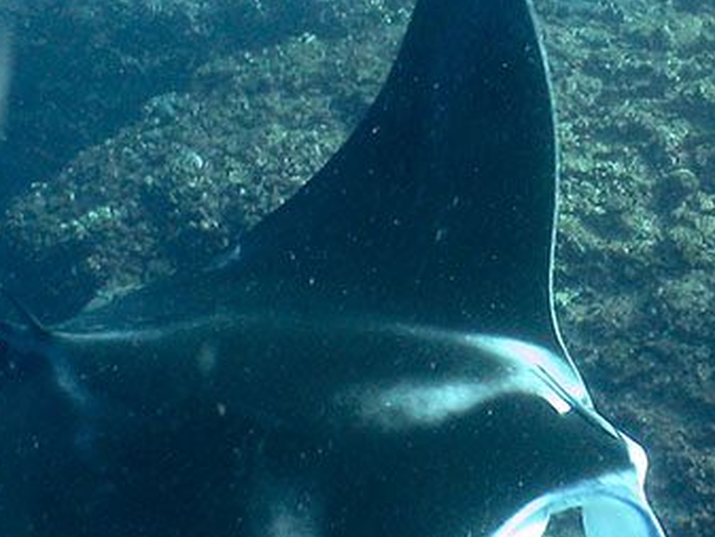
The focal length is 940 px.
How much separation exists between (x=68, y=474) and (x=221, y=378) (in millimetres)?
461

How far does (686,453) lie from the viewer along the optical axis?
364 centimetres

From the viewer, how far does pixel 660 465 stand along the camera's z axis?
12.0 ft

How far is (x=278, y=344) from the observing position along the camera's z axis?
2.55 metres

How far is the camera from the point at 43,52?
8.87 m

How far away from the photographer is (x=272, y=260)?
3071 millimetres

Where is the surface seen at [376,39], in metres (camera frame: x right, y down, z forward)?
(0.15, -1.60, 6.44)

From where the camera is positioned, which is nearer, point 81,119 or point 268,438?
point 268,438

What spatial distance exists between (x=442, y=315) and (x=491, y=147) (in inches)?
19.7

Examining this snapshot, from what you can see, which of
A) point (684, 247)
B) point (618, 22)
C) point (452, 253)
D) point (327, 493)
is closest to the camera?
point (327, 493)

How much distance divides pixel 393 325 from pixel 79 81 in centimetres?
685

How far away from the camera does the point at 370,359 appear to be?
2.46 meters

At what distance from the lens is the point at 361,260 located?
286 cm

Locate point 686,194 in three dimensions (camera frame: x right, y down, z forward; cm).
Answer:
(171, -38, 467)

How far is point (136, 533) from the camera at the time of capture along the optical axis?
7.80 feet

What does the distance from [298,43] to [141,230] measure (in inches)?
70.6

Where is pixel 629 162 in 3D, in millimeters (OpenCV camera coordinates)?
(1500, -584, 4986)

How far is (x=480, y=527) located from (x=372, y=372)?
0.51 metres

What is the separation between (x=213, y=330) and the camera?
2.64 m

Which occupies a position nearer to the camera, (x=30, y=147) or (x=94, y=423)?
(x=94, y=423)

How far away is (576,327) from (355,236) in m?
1.77

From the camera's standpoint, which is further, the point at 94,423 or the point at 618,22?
the point at 618,22

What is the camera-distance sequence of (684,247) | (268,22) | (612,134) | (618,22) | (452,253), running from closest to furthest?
(452,253) < (684,247) < (612,134) < (618,22) < (268,22)
